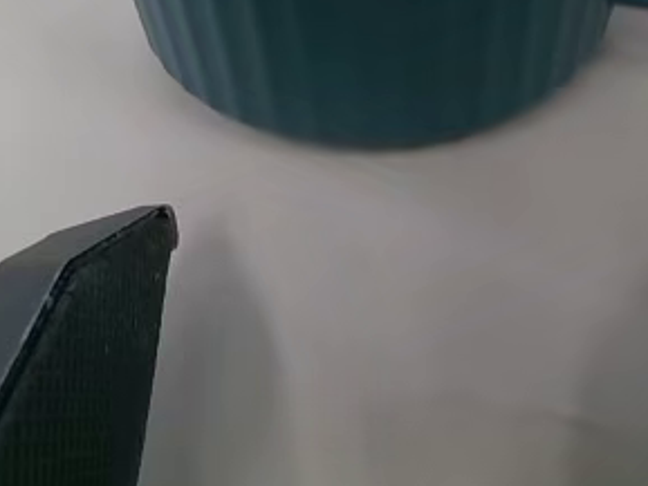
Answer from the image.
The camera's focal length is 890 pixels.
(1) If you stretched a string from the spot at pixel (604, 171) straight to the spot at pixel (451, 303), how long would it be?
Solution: 3.0cm
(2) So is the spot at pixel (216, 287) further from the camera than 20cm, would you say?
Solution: no
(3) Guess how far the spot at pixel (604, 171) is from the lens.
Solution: 11.9cm
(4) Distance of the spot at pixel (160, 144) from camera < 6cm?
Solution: no
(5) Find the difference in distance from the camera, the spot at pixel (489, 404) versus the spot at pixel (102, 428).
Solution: 2.6cm
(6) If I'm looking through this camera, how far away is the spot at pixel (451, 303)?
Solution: 11.0cm
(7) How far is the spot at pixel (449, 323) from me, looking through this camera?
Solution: 10.8cm
